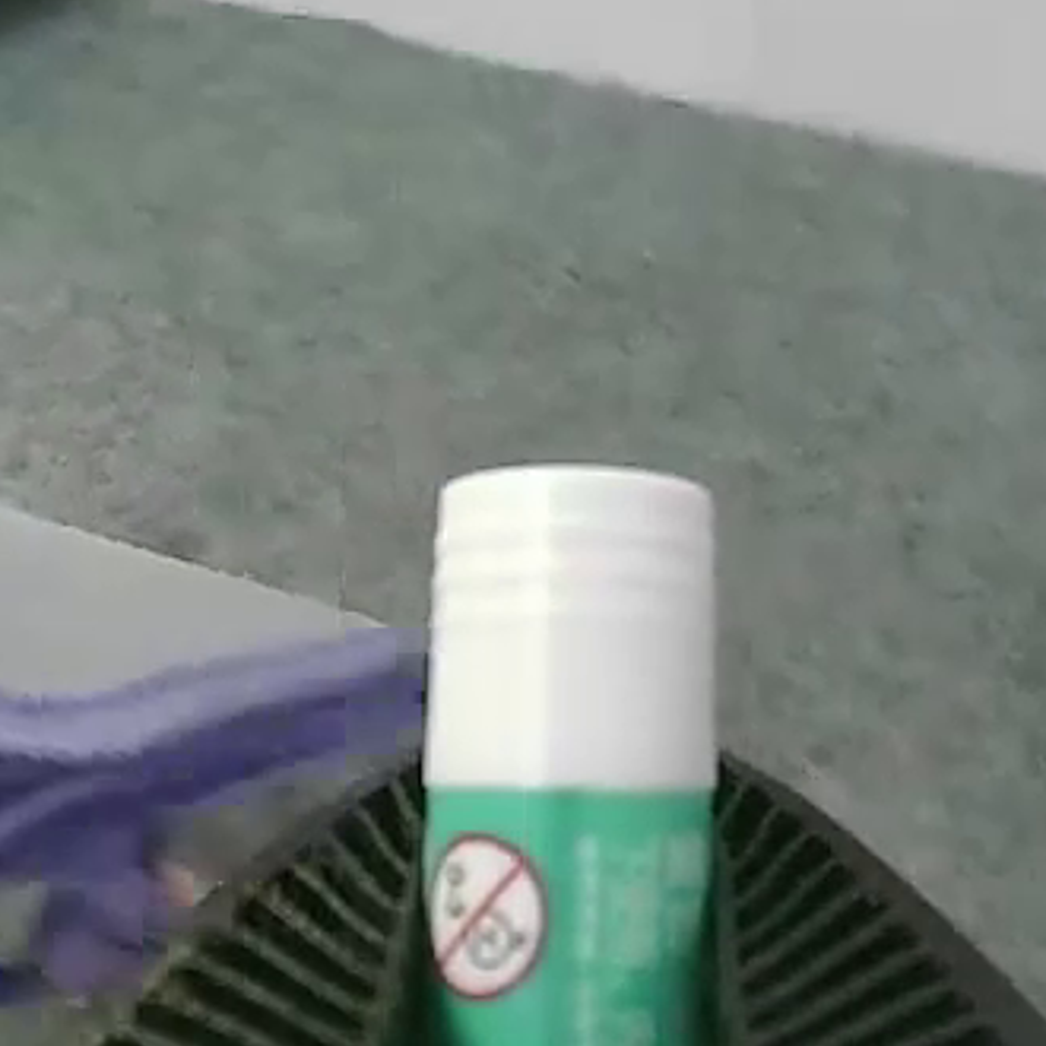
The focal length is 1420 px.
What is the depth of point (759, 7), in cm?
47.8
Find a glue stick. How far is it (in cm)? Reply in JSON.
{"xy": [568, 721], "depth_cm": 10.5}
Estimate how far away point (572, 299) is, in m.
0.41
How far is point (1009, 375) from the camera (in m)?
0.40
